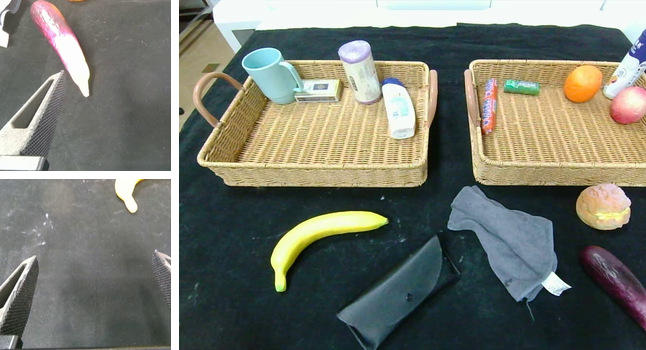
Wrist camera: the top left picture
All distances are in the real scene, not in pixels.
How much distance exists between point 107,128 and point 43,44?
241mm

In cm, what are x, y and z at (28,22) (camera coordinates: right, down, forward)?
(-14.1, -15.9, 43.7)

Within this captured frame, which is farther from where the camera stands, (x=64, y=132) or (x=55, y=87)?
(x=64, y=132)

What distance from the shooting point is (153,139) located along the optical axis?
228 mm

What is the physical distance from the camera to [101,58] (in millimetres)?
329

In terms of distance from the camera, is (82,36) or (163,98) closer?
(163,98)

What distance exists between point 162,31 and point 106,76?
16.3cm

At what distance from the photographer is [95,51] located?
1.121 ft

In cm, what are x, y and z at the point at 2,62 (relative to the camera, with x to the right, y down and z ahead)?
(-17.7, -5.0, 38.6)

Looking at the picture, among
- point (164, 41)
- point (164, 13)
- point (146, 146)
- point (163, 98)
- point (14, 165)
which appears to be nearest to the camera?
point (14, 165)

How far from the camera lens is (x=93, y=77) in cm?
31.1

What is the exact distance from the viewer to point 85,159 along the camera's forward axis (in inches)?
9.48

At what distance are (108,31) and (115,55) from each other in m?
0.073

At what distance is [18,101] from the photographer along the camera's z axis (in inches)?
12.73

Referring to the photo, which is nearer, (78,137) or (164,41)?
(78,137)

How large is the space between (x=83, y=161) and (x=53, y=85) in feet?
0.560

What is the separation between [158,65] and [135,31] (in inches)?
4.00

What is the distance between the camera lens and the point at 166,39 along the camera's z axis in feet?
1.039

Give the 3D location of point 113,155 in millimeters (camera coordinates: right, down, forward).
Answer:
(41, 102, 233)

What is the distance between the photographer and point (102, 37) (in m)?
0.358

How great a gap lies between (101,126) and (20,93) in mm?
171

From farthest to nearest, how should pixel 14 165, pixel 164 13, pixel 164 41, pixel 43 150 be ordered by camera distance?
pixel 164 13, pixel 164 41, pixel 43 150, pixel 14 165

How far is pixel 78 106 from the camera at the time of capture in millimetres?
287
